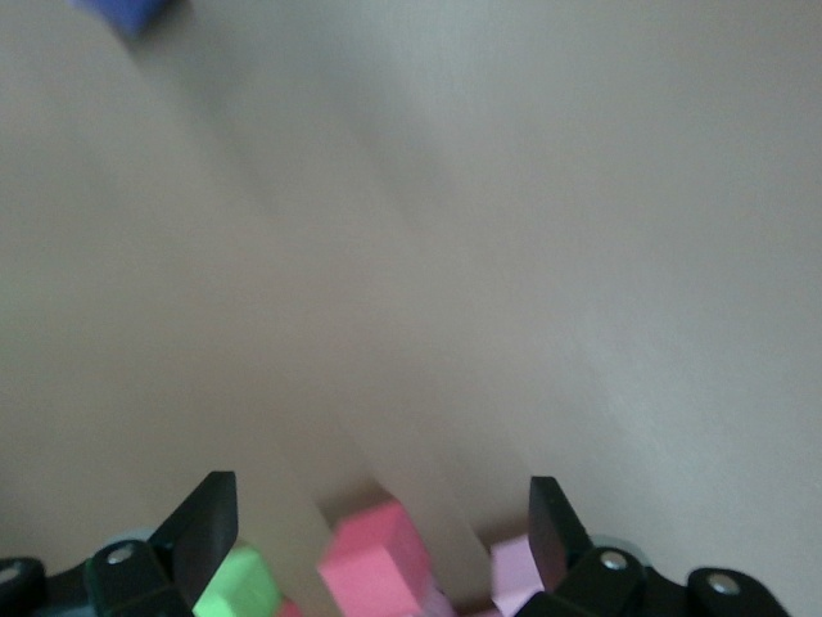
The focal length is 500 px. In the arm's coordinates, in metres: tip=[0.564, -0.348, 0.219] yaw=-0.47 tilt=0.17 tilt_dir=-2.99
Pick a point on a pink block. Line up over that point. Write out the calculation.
Pink block: pixel (375, 566)
Going straight down, the gripper lands at: (443, 339)
Offset right in the picture ≈ -0.048 m
Offset up in the picture ≈ -0.160 m
Picture right, in the arm's axes = (cos(yaw), sin(yaw)) = (cos(-0.47), sin(-0.47)) = (0.892, -0.453)
Picture up, in the arm's axes = (-sin(yaw), cos(yaw)) = (0.453, 0.892)
Move = offset right × picture right + offset up × picture up = -0.048 × (0.892, -0.453) + (-0.160) × (0.453, 0.892) = (-0.115, -0.121) m
New position = tip + move = (0.564, -0.348) + (-0.115, -0.121) = (0.449, -0.469) m
Distance to move = √((-0.115)² + (-0.121)²) = 0.167 m
Lined up already (within 0.02 m)? 0.167 ≥ 0.02, so no
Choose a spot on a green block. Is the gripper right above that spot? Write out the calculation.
Green block: pixel (240, 590)
Going straight down, the gripper lands at: (443, 339)
Offset right in the picture ≈ -0.170 m
Offset up in the picture ≈ -0.212 m
Picture right, in the arm's axes = (cos(yaw), sin(yaw)) = (cos(-0.47), sin(-0.47)) = (0.892, -0.453)
Picture up, in the arm's axes = (-sin(yaw), cos(yaw)) = (0.453, 0.892)
Move = offset right × picture right + offset up × picture up = -0.170 × (0.892, -0.453) + (-0.212) × (0.453, 0.892) = (-0.248, -0.112) m
New position = tip + move = (0.564, -0.348) + (-0.248, -0.112) = (0.316, -0.460) m
Distance to move = √((-0.248)² + (-0.112)²) = 0.272 m
Lined up (within 0.02 m)? 0.272 ≥ 0.02, so no
